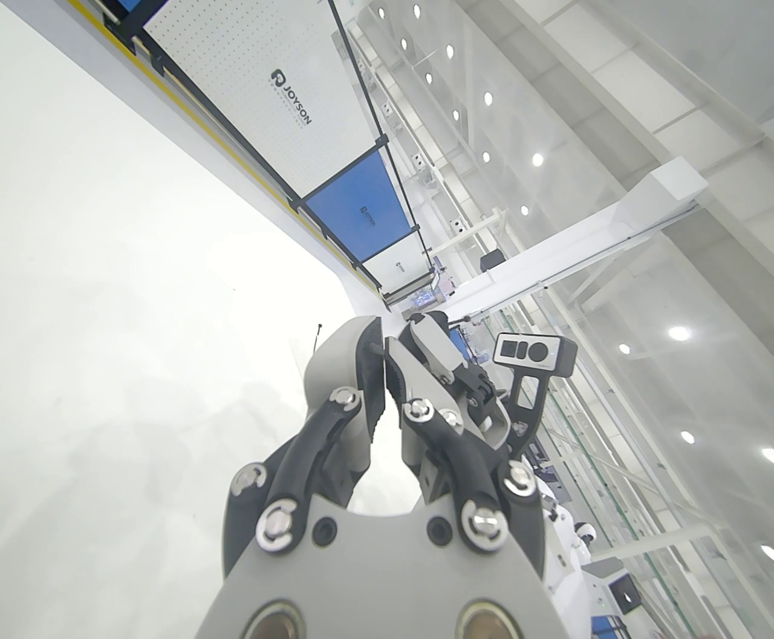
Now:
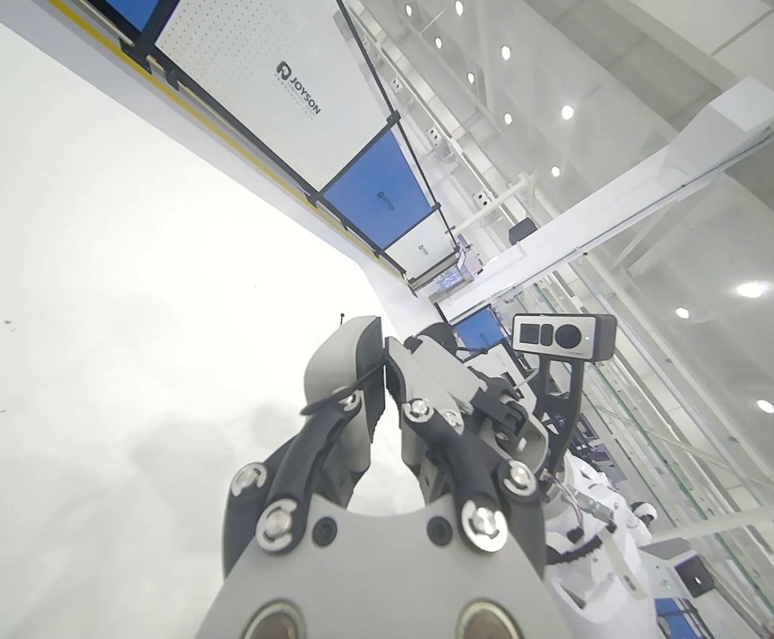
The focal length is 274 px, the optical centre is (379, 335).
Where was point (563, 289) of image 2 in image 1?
[525, 317]
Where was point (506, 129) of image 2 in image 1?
[484, 166]
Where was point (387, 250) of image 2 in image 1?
[365, 263]
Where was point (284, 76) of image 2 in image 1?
[278, 83]
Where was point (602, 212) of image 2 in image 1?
[562, 251]
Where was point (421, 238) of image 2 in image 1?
[398, 255]
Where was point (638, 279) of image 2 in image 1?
[589, 315]
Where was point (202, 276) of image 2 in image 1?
[181, 276]
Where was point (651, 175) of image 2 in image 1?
[606, 223]
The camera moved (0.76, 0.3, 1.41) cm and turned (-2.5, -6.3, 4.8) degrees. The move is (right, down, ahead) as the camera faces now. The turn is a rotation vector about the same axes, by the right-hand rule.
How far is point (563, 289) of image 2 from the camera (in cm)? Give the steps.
Same point in image 1: (525, 317)
Lens distortion: small
Without the rotation = (525, 317) rotated by (2.5, 6.3, -4.8) degrees = (564, 289)
Disparity in x = 564 - 563 = 1 px, too small to triangulate
Estimated depth ≈ 450.8 cm
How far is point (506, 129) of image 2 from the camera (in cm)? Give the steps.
Same point in image 1: (484, 166)
Lens distortion: small
Without the rotation = (484, 166) rotated by (2.5, 6.3, -4.8) degrees = (507, 130)
Disparity in x = 507 - 506 = 1 px, too small to triangulate
Estimated depth ≈ 433.1 cm
